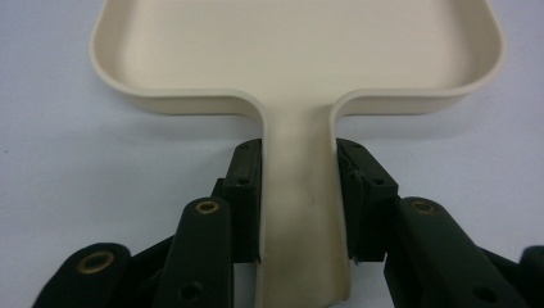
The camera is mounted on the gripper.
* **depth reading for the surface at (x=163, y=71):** 0.130 metres
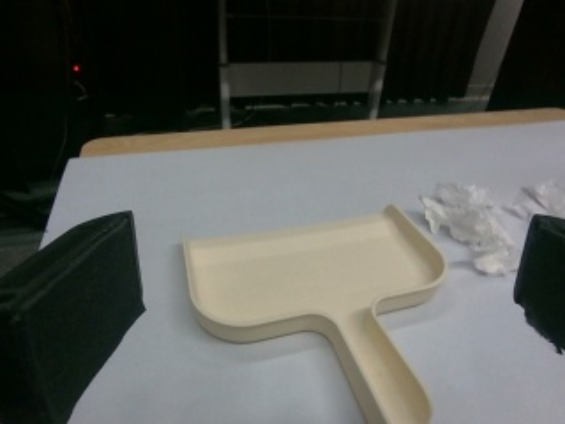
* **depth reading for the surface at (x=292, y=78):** 1.819 metres
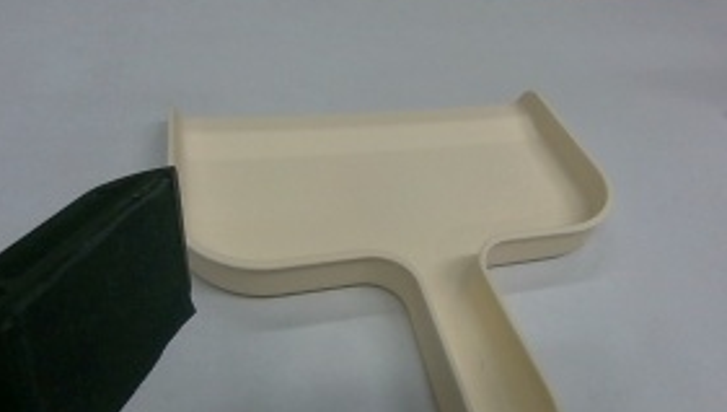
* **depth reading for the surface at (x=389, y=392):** 0.178 metres
